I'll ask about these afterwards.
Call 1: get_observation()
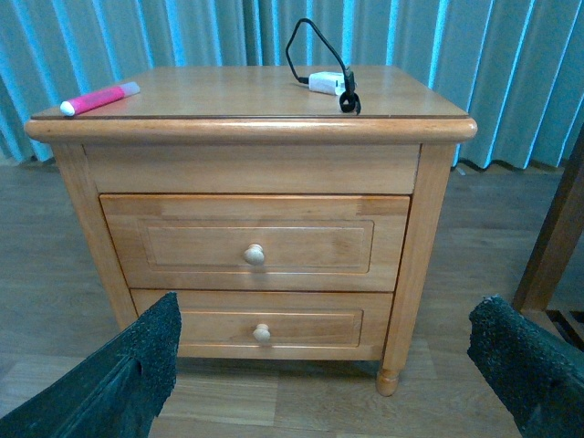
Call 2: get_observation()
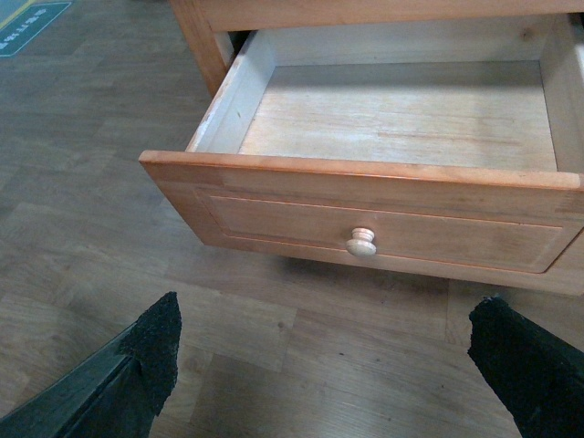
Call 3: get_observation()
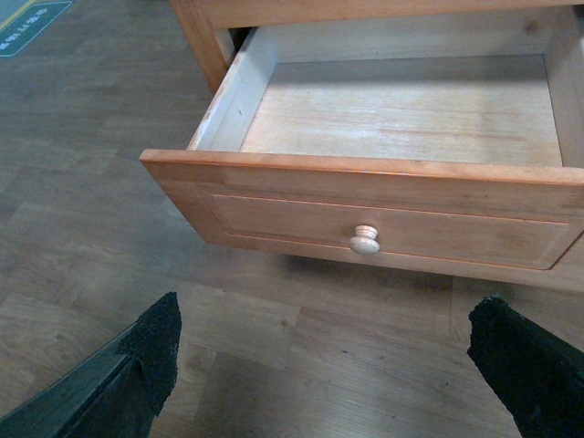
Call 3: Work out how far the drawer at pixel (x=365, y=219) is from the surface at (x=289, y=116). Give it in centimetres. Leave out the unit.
20.9
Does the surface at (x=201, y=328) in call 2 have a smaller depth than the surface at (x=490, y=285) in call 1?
Yes
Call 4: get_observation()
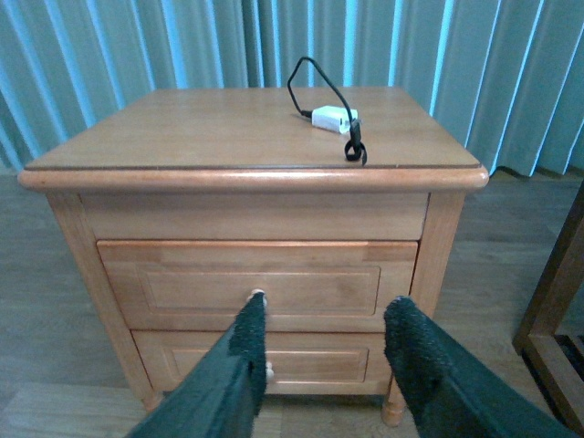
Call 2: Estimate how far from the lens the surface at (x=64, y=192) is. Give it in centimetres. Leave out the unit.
92.5
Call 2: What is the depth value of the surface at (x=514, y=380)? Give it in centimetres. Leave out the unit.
8.5
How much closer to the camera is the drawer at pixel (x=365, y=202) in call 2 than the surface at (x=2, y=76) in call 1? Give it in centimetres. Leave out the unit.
109.3
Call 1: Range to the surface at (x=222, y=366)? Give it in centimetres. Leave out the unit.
70.1
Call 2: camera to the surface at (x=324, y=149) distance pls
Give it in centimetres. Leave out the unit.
40.7
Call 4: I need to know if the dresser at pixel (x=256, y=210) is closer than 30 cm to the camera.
No
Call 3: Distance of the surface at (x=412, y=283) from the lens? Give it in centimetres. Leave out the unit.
61.5
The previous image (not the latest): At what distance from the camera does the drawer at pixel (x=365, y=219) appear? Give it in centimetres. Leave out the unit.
28.6
